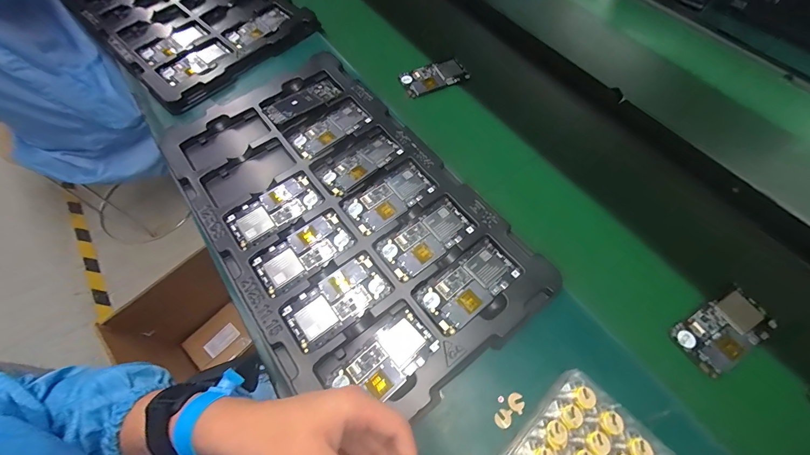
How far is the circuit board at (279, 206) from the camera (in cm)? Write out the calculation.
Edge pixels: (232, 233), (312, 187)
Actual size ≈ 13.3 cm
Size in the image = √((312 - 232)² + (233 - 187)²) = 92 px
Focal length ≈ 340 px
Distance from the camera = focal length × actual size / size in the image = 340 × 13.3 / 92 = 49.2 cm
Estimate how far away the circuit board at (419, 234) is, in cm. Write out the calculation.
Edge pixels: (388, 264), (460, 210)
Actual size ≈ 12.3 cm
Size in the image = √((460 - 388)² + (264 - 210)²) = 90 px
Distance from the camera = focal length × actual size / size in the image = 340 × 12.3 / 90 = 46.5 cm
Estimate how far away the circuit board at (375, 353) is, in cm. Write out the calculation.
Edge pixels: (326, 386), (420, 321)
Actual size ≈ 13.0 cm
Size in the image = √((420 - 326)² + (386 - 321)²) = 114 px
Distance from the camera = focal length × actual size / size in the image = 340 × 13.0 / 114 = 38.8 cm
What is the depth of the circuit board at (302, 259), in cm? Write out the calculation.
Edge pixels: (259, 278), (344, 226)
Actual size ≈ 13.4 cm
Size in the image = √((344 - 259)² + (278 - 226)²) = 100 px
Distance from the camera = focal length × actual size / size in the image = 340 × 13.4 / 100 = 45.6 cm
